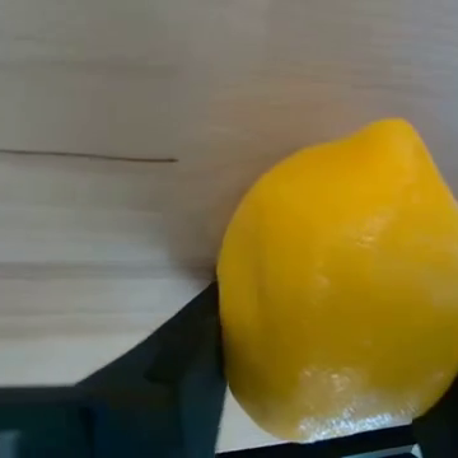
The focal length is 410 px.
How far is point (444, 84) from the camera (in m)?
0.092
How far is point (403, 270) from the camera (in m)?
0.069
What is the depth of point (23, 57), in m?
0.071
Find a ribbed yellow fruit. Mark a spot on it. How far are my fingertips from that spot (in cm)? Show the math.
Where the fingertips would meet: pixel (306, 297), depth: about 10.9 cm
Ribbed yellow fruit: pixel (353, 272), depth: about 6.8 cm
Forward = object depth - fingertip depth = 6.8 - 10.9 = -4.1 cm
Right of the fingertips: about 0.4 cm
Down from the fingertips: about -1.1 cm
Straight-line distance = sqrt(forward^2 + right^2 + down^2) = sqrt((-4.1)^2 + 0.4^2 + (-1.1)^2) = 4.3 cm
